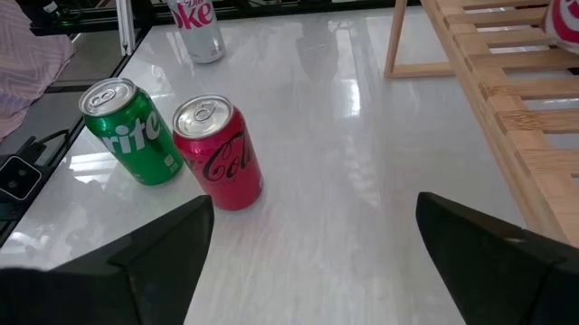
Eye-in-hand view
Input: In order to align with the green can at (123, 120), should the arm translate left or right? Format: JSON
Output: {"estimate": "left"}
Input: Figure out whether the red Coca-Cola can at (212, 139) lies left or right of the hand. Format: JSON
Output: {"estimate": "left"}
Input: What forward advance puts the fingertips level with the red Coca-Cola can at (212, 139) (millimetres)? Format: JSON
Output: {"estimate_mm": 137}
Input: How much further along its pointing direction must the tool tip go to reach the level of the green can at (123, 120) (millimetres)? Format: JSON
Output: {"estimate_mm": 180}
